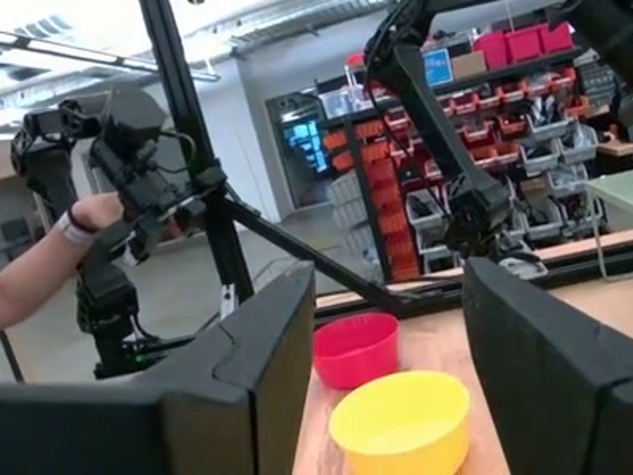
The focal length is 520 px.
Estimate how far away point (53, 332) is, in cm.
348.5
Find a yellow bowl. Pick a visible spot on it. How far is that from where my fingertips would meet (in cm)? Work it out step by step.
Where the fingertips would meet: at (385, 279), depth ≈ 10.9 cm
Yellow bowl: at (398, 421), depth ≈ 47.7 cm
Ahead = object depth - fingertip depth = 47.7 - 10.9 = 36.8 cm
Right of the fingertips ≈ 4.9 cm
Down from the fingertips ≈ 19.6 cm
Total distance = √(ahead² + right² + down²) = √(36.8² + 4.9² + 19.6²) = 42.0 cm
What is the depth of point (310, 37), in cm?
508.0
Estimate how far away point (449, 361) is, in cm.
58.0
